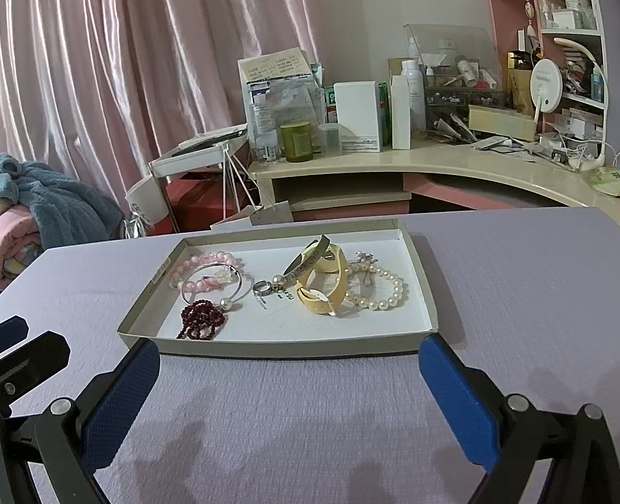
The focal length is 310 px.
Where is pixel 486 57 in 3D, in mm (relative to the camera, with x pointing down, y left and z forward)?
(-700, -655, 840)

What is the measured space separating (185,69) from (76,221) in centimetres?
67.6

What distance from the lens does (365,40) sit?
892 millimetres

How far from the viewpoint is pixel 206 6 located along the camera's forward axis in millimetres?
794

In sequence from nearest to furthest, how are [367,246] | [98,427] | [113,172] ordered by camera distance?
[98,427]
[367,246]
[113,172]

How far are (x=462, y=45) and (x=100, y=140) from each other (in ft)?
4.638

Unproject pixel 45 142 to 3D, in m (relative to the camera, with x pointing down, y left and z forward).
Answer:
(-0.506, 1.200, 0.981)

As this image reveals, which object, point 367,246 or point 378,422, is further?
point 367,246

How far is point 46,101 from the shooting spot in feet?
2.903

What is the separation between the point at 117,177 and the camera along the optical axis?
1.068 meters

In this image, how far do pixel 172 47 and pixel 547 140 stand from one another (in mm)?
1271

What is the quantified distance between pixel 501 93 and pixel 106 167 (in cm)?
152.8

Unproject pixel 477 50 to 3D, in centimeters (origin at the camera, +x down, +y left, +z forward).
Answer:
(-71.8, -61.7, 83.6)

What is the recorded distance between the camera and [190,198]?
31.63 inches

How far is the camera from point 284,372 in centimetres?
24.3

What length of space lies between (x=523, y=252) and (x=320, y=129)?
59.2cm

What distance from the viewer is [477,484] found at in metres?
0.137

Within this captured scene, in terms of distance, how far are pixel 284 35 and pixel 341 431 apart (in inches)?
44.14

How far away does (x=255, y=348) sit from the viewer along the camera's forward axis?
9.65 inches

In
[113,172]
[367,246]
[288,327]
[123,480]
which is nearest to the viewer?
[123,480]

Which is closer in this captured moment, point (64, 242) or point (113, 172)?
point (64, 242)

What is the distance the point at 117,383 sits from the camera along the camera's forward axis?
0.070 m

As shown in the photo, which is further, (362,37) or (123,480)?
(362,37)
